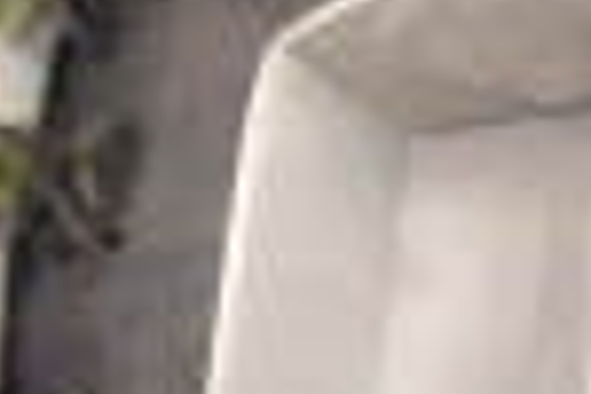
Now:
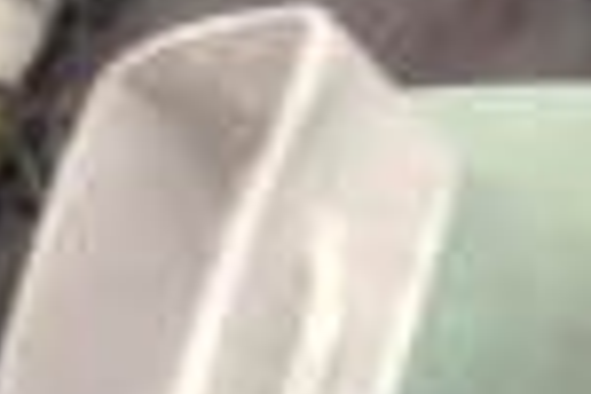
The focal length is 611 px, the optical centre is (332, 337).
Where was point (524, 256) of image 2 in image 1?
out of view
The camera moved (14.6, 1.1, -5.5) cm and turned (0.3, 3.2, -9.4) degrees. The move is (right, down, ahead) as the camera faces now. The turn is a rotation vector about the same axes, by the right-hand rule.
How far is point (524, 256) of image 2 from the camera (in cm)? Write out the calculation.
Match in image 1: out of view, so can't triangulate
Depth ≈ 36.8 cm
